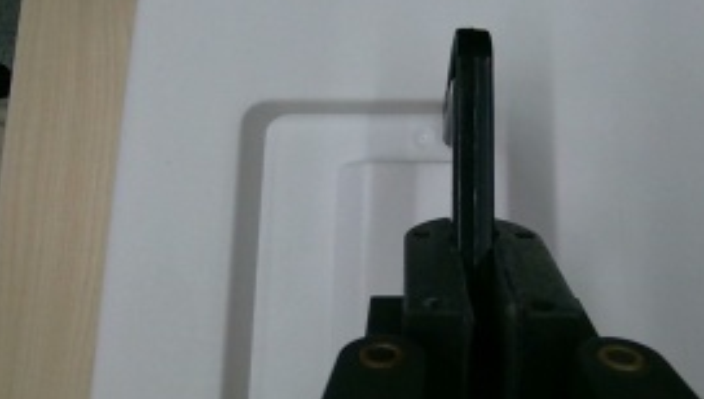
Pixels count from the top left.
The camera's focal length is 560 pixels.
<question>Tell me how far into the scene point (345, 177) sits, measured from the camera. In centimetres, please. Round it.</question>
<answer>about 15 centimetres</answer>
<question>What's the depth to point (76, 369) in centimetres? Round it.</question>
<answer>about 30 centimetres</answer>
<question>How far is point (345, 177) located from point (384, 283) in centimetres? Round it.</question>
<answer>about 3 centimetres</answer>
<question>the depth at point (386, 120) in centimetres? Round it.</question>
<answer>about 15 centimetres</answer>
